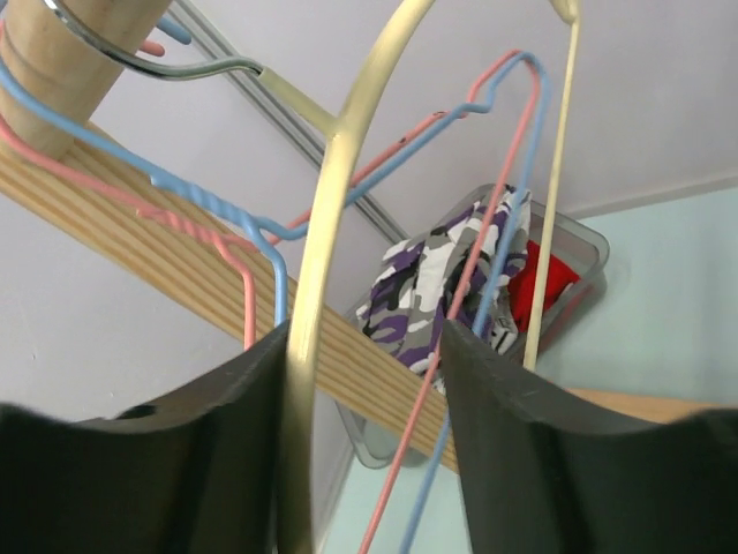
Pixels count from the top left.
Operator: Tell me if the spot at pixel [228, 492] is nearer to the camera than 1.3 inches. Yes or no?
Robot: No
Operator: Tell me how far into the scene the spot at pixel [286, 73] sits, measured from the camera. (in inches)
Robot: Relative to the camera, the spot at pixel [286, 73] sits at a depth of 27.9 inches.
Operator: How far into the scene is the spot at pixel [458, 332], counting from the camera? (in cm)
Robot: From where the picture was taken, the spot at pixel [458, 332] is about 13.1 centimeters away.
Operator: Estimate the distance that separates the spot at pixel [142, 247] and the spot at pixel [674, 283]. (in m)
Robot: The spot at pixel [674, 283] lies at a distance from the spot at pixel [142, 247] of about 0.586 meters.
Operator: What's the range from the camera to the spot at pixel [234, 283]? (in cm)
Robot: From where the picture was taken, the spot at pixel [234, 283] is about 24.8 centimeters away.
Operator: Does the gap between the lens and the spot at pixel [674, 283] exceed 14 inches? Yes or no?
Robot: Yes
